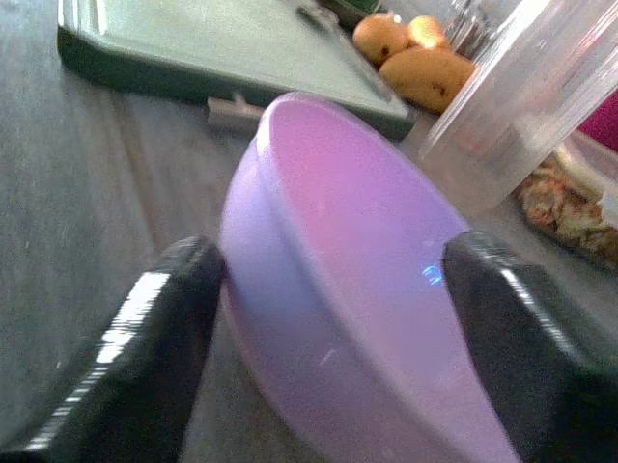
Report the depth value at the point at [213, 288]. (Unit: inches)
Roughly 3.7 in from the viewpoint.

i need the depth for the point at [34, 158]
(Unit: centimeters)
It's 15.5 cm away.

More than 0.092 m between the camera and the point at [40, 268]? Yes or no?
Yes.

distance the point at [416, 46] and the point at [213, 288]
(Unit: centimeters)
I'd say 40.6 cm.

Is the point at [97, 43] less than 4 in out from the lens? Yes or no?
No.

